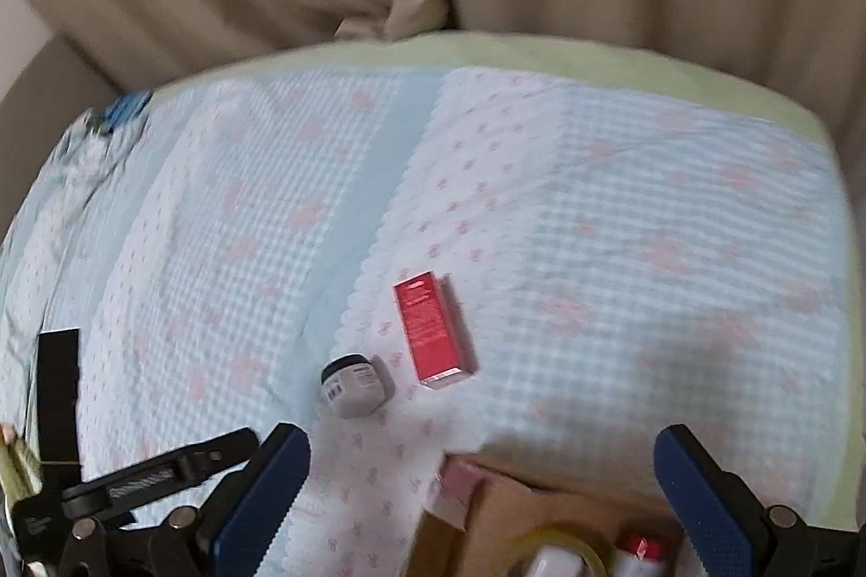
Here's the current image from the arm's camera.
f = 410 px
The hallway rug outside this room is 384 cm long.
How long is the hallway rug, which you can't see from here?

The hallway rug is 384 cm long.

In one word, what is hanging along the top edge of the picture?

Curtain

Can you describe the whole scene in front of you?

I'm looking down at a bed or similar padded surface covered with a pale blue and white patterned cloth, with brown curtains behind it. A slim red box and a small pale jar with a black lid lie near the middle. An open cardboard box with a few items inside is at the bottom, between my two gripper fingers.

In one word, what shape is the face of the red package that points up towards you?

Rectangular

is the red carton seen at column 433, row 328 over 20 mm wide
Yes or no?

Yes.

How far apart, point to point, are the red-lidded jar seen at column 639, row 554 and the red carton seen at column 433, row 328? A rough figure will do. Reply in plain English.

Measured in 3D, the distance from the red-lidded jar seen at column 639, row 554 to the red carton seen at column 433, row 328 is 256 mm.

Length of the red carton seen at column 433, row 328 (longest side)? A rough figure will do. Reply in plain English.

The span of the red carton seen at column 433, row 328 along its longest direction is 104 mm.

